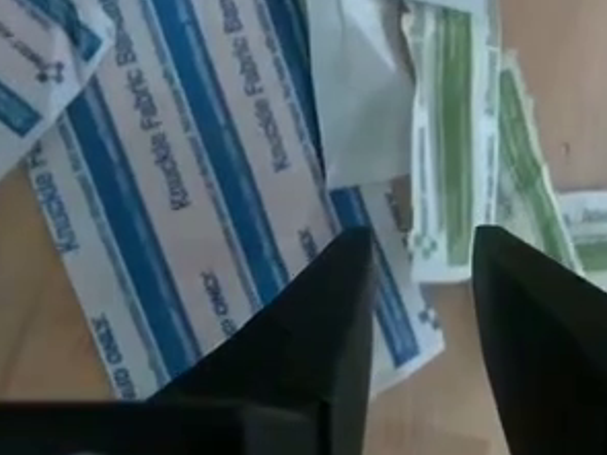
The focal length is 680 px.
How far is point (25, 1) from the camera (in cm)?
10.0
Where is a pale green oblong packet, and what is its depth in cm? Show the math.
Location: (451, 38)
Edge pixels: (451, 10), (458, 280)
Size in pixels = √((458 − 451)² + (280 − 10)²) = 270 px
Actual size ≈ 5.1 cm
Distance from the camera = focal length × actual size / size in pixels = 680 × 5.1 / 270 = 12.8 cm
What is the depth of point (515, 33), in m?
0.136
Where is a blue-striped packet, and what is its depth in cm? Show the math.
Location: (192, 206)
Edge pixels: (52, 230), (316, 125)
Size in pixels = √((316 − 52)² + (230 − 125)²) = 284 px
Actual size ≈ 4.5 cm
Distance from the camera = focal length × actual size / size in pixels = 680 × 4.5 / 284 = 10.8 cm
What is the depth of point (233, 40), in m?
0.112
